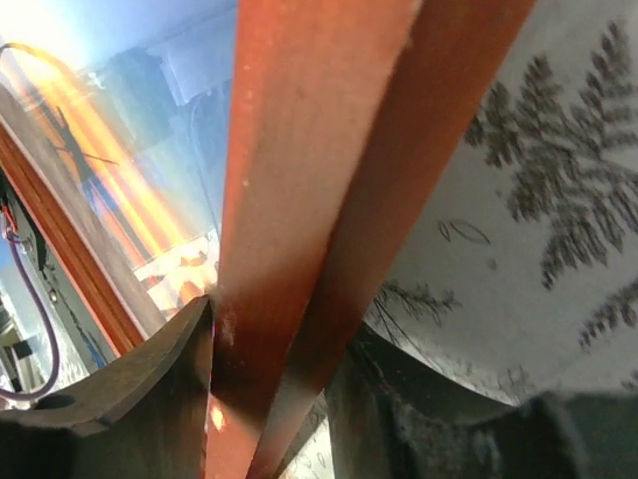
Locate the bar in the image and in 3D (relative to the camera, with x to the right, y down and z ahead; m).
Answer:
[319,132], at (0.000, -0.014, 0.065)

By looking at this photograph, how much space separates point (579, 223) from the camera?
0.094 m

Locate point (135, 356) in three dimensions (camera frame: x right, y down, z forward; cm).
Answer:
(-3.4, 2.2, 9.1)

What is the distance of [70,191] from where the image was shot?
29.8 centimetres

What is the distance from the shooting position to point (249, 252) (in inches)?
3.66

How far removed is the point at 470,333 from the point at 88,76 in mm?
190

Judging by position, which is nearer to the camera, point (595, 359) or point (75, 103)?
point (595, 359)

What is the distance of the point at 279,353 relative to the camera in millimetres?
103

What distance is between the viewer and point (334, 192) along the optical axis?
0.069 metres

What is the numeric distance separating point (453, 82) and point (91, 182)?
247mm

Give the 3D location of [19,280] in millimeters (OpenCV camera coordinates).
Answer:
(-405, 56, 642)

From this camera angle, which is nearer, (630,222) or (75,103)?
(630,222)

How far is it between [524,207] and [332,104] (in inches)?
2.15

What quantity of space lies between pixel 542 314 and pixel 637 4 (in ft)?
0.187

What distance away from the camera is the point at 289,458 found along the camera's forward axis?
21.3 cm

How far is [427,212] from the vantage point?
117 mm

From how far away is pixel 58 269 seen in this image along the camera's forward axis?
41.7 cm

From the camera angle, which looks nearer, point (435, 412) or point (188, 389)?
point (435, 412)
